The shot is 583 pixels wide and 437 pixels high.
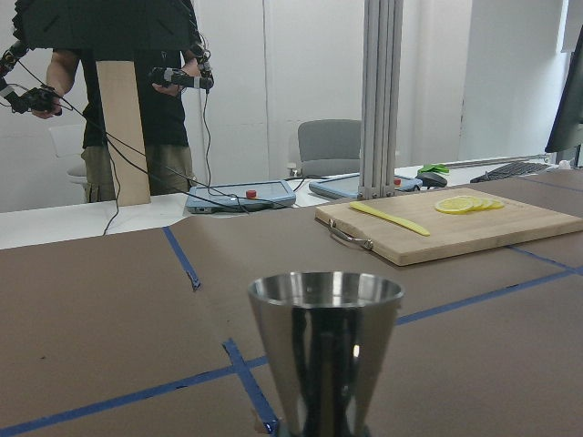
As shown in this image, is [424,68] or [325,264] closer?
[325,264]

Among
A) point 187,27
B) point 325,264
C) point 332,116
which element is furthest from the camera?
point 332,116

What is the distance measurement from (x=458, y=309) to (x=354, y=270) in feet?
0.424

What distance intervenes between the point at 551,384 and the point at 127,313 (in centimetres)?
36.9

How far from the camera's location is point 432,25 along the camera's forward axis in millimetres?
2588

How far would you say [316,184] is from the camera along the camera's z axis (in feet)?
4.261

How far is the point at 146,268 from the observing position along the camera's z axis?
1.721 ft

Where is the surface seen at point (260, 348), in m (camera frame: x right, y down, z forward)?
(-0.027, 0.107, 0.357)

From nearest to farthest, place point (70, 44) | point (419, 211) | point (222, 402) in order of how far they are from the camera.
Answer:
point (222, 402) → point (419, 211) → point (70, 44)

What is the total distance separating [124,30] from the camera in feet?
3.642

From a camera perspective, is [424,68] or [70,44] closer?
[70,44]

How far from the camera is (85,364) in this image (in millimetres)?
340

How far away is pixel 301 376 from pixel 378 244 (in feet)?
1.241

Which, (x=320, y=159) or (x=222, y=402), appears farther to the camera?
(x=320, y=159)

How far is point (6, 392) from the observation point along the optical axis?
309mm

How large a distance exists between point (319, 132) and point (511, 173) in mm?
1355

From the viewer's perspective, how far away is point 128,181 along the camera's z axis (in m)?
1.207

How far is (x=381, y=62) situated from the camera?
2.420 feet

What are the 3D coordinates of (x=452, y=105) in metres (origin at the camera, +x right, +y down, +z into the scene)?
(0.982, -0.710, 2.596)

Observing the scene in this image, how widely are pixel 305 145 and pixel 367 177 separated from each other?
1890 millimetres

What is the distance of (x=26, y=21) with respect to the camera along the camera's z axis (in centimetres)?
101.4

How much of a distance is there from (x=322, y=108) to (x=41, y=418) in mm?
2742

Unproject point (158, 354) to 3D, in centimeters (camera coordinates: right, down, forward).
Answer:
(-11.0, 11.1, 35.0)
